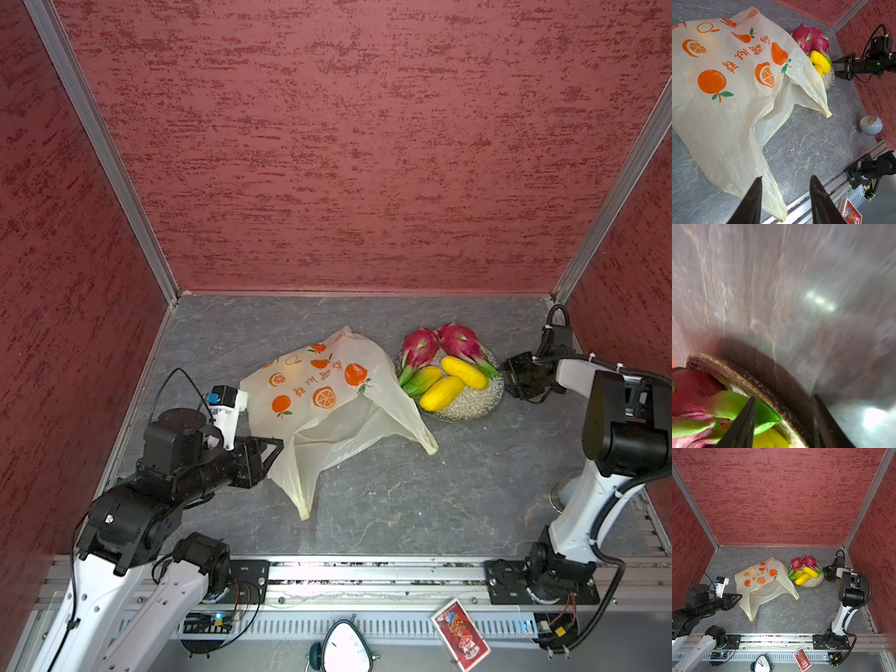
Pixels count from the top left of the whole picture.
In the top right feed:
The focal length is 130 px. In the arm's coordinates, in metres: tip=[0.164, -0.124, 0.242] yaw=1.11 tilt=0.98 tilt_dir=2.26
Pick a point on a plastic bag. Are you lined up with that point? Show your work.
Plastic bag: pixel (716, 87)
Where the gripper would land, going straight down: (730, 172)
Gap right in the image ≈ -0.060 m
Gap up in the image ≈ 0.122 m
Image right, in the arm's axes = (cos(yaw), sin(yaw)) = (cos(1.11), sin(1.11)) = (0.445, 0.896)
Image up, in the arm's axes = (-sin(yaw), cos(yaw)) = (-0.896, 0.445)
Move = gap right × image right + gap up × image up = -0.060 × (0.445, 0.896) + 0.122 × (-0.896, 0.445) = (-0.136, 0.001) m
Goal = tip + move = (0.164, -0.124) + (-0.136, 0.001) = (0.028, -0.123) m
Distance to move = √((-0.136)² + 0.001²) = 0.136 m
Lined up (within 0.02 m)? 0.136 ≥ 0.02, so no
